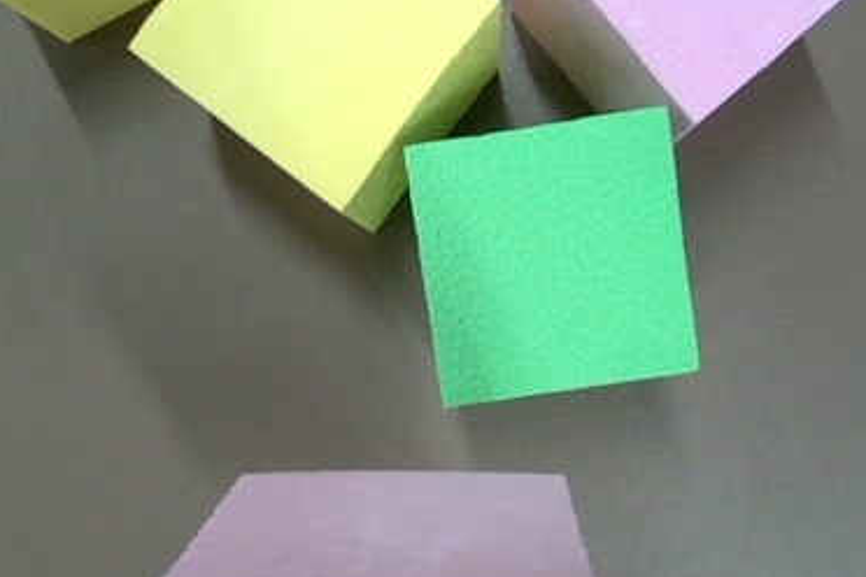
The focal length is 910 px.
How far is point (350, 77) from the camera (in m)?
0.202
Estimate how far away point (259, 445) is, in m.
0.273
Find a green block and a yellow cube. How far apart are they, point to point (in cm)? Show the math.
Green block: pixel (550, 226), depth ≈ 20.3 cm
Yellow cube: pixel (317, 26), depth ≈ 20.2 cm
Difference in the image plane ≈ 6.9 cm
Depth difference = 20.3 − 20.2 = 0.1 cm
Straight-line distance = √(difference in the image plane² + depth difference²) = √(6.9² + 0.1²) = 6.9 cm
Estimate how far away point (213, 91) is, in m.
0.204
